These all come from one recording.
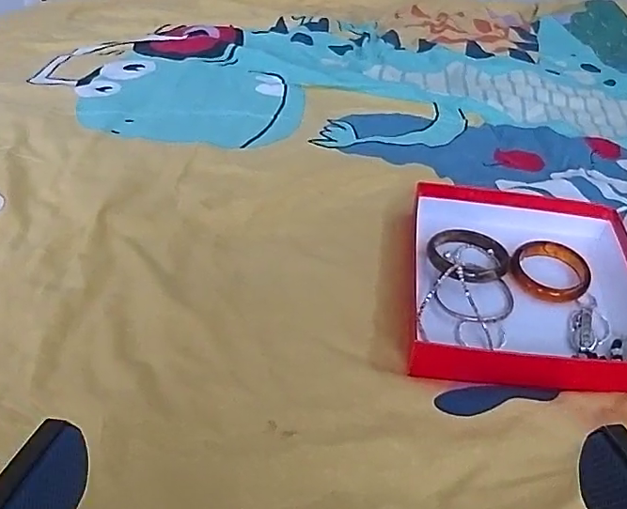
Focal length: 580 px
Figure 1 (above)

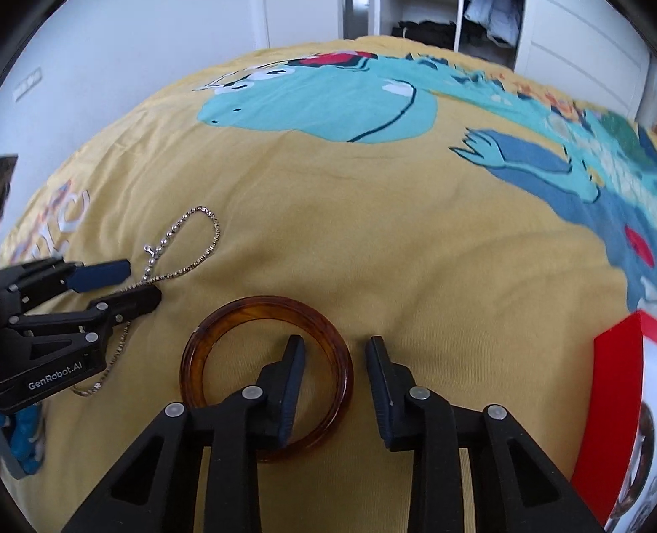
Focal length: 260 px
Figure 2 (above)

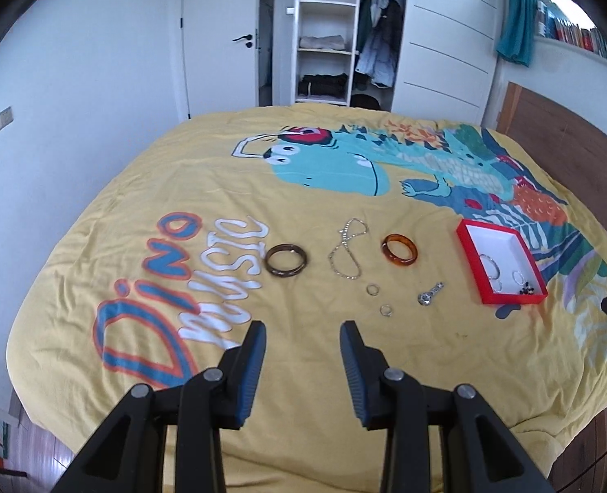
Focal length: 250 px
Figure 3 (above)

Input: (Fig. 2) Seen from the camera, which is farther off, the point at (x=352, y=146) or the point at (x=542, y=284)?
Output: the point at (x=352, y=146)
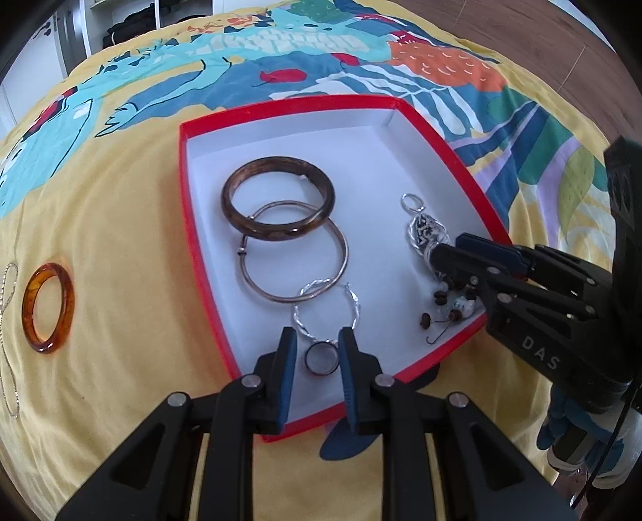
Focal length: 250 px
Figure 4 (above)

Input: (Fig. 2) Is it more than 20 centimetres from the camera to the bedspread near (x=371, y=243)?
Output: nope
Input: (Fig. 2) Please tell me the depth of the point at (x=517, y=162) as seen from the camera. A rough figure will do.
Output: 17 centimetres
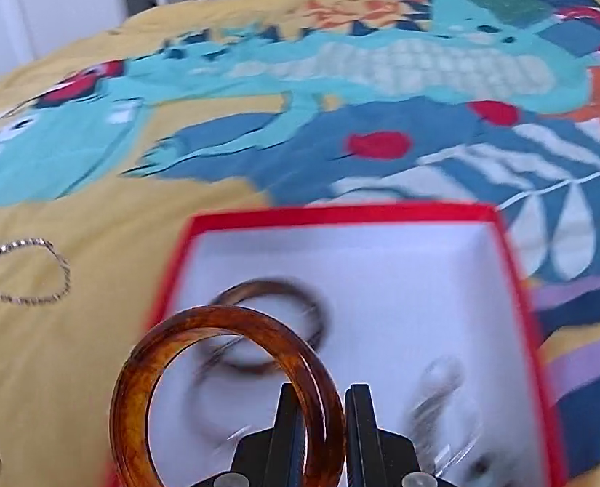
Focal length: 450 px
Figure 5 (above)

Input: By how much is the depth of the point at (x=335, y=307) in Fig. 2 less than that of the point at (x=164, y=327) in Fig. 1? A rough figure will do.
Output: 33 centimetres
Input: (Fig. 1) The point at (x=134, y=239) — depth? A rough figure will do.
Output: 52 centimetres
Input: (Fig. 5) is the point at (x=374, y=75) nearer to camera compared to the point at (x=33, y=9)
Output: yep
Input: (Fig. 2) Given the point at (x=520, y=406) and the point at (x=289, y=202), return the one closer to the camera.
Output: the point at (x=520, y=406)
